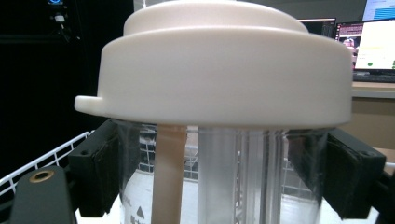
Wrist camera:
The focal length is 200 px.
What depth would a depth sensor at the camera report for the spot at pixel (x=372, y=10)? Report lengths in meters. A rough figure will do.
Answer:
That's 1.6 meters.
Distance from the spot at pixel (x=359, y=51) to the spot at pixel (x=324, y=20)? Report lengths in meters. A rough figure will do.
Answer:
I get 0.3 meters.
Distance from camera: which is greater, the spot at pixel (x=324, y=20) or the spot at pixel (x=14, y=51)?
Answer:
Farther: the spot at pixel (x=324, y=20)
From where this photo was taken, how far away is the spot at pixel (x=54, y=11)? Report lengths in meters. A rough figure will do.
Answer:
It's roughly 1.1 meters from the lens.
If I'm looking through this camera, how far away is the spot at pixel (x=393, y=61)? Report lengths in meters. A rough figure will do.
Answer:
1.5 meters or so.
What is the depth value of the spot at pixel (x=359, y=51)? Report lengths in meters. A rough figure will do.
Answer:
The spot at pixel (x=359, y=51) sits about 1.5 meters away.
Along the viewing direction, how far away is the spot at pixel (x=61, y=23)? Report lengths in meters. A rough figure will do.
Answer:
Close to 1.1 meters.
